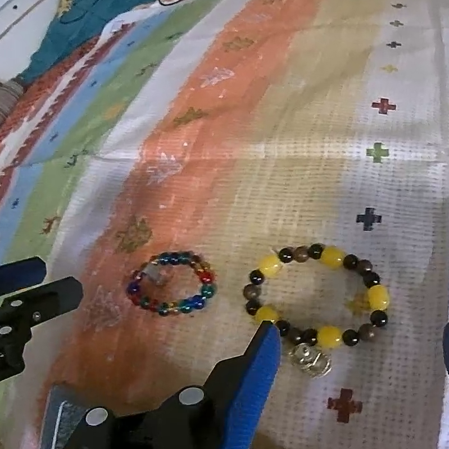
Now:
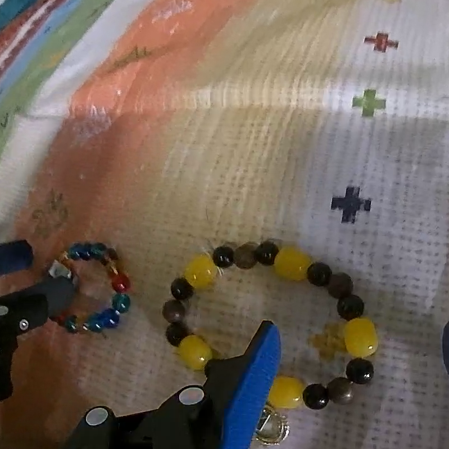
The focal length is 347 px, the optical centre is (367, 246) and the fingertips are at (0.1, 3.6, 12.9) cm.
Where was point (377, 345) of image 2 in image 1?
[389, 303]
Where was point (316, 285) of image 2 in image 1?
[349, 269]
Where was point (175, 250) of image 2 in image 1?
[248, 254]
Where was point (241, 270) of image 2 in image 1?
[298, 263]
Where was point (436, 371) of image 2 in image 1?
[429, 318]
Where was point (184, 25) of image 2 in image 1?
[230, 90]
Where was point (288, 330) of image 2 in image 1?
[331, 300]
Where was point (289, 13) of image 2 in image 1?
[314, 83]
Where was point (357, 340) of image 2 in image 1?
[376, 299]
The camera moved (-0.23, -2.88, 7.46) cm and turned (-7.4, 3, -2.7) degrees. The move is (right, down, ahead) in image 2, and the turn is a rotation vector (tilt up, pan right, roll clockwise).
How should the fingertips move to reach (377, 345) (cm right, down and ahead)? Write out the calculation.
Same point in image 1: (389, 303)
Lens distortion: small
Corrected for the turn = (389, 303) rotated by (7.4, -3, 2.7) degrees = (369, 258)
Parallax in y = 258 − 345 = -87 px
Pixels from centre = 258 − 246 = 12 px
Depth = (focal length × move down − pixels from centre × move ahead) ÷ parallax = (347 × (-2.88) − 12 × 7.46) ÷ (-87) = (-999.36 − 89.52) ÷ (-87) = -1088.88 ÷ (-87) = 12.5 cm
Right of the camera = (x − centre x) × depth ÷ focal length = (377 − 367) × 12.5 ÷ 347 = 0.4 cm
Down from the camera = (y − centre y) × depth ÷ focal length = (345 − 246) × 12.5 ÷ 347 = 3.6 cm
Offset = (right, down, depth) − fingertips = (0.4, 3.6, 12.5) − (0.1, 3.6, 12.9) = (0.3, 0.0, -0.4) cm
Between the fingers? yes
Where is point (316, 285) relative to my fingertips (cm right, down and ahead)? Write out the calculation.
Same point in image 1: (349, 269)
Lens distortion: small
Corrected for the turn = (349, 269) rotated by (7.4, -3, 2.7) degrees = (331, 223)
Parallax in y = 223 − 285 = -62 px
Pixels from centre = 223 − 246 = -23 px
Depth = (focal length × move down − pixels from centre × move ahead) ÷ parallax = (347 × (-2.88) − (-23) × 7.46) ÷ (-62) = (-999.36 − (-171.58)) ÷ (-62) = -827.78 ÷ (-62) = 13.4 cm
Right of the camera = (x − centre x) × depth ÷ focal length = (316 − 367) × 13.4 ÷ 347 = -2.0 cm
Down from the camera = (y − centre y) × depth ÷ focal length = (285 − 246) × 13.4 ÷ 347 = 1.5 cm
Offset = (right, down, depth) − fingertips = (-2.0, 1.5, 13.4) − (0.1, 3.6, 12.9) = (-2.1, -2.1, 0.5) cm
Between the fingers? no
